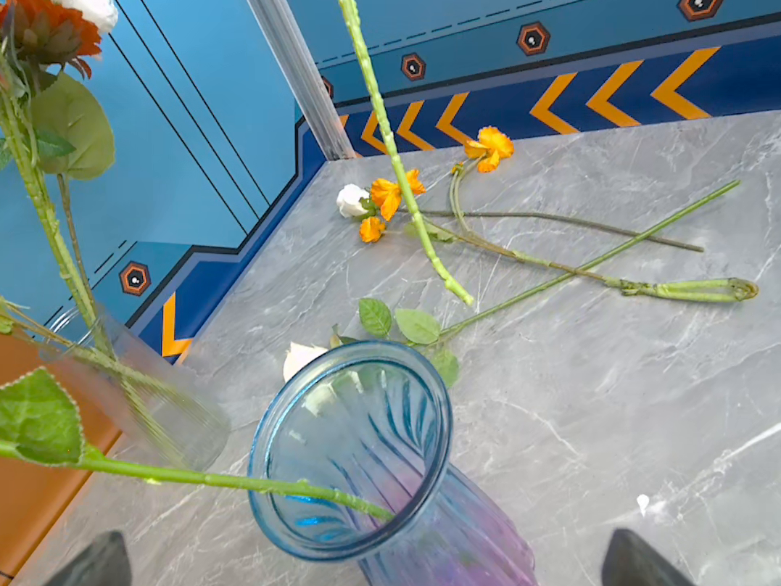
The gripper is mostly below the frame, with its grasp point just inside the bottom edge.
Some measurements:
The vase located at [353, 431] is located 17 cm from the end effector's fingertips.
